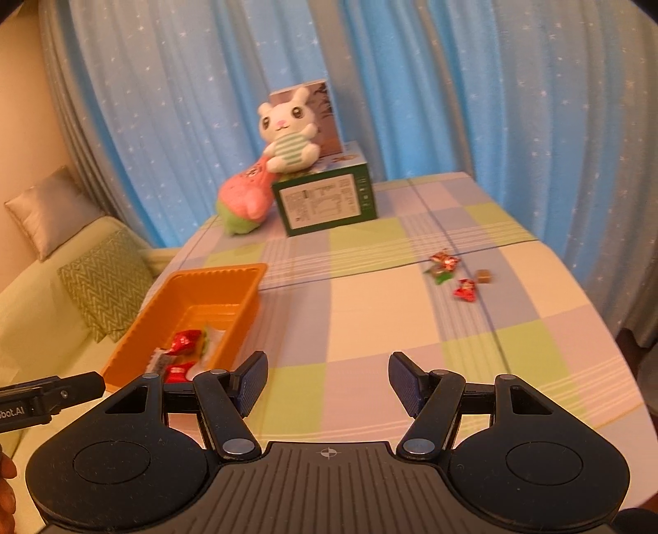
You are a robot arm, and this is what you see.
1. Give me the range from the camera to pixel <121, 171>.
47.3 inches
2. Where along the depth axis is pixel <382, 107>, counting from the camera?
30.1 inches
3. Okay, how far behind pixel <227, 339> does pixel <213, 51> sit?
14.6 inches
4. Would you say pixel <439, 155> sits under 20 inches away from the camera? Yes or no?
no
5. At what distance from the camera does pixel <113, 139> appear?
41.8 inches
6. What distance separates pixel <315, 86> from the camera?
23.2 inches
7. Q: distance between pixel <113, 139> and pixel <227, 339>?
53.1 inches
